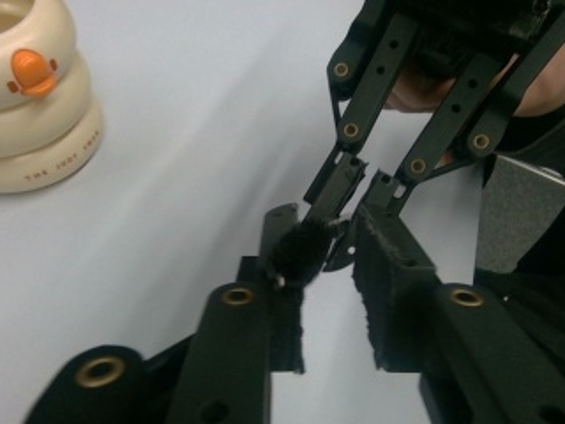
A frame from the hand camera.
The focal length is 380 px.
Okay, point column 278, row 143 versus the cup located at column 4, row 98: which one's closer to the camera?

The cup located at column 4, row 98

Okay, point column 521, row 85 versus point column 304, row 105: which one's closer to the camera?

Point column 521, row 85

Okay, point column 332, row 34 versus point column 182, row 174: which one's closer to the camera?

Point column 182, row 174

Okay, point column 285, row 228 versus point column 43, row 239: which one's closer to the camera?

Point column 285, row 228

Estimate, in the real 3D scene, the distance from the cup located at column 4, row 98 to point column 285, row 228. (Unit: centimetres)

17.5 cm

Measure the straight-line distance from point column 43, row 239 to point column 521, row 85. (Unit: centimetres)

25.8 cm

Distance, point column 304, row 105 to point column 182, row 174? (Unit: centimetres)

12.5 cm

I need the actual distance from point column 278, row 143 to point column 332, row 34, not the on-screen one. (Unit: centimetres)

16.8 cm

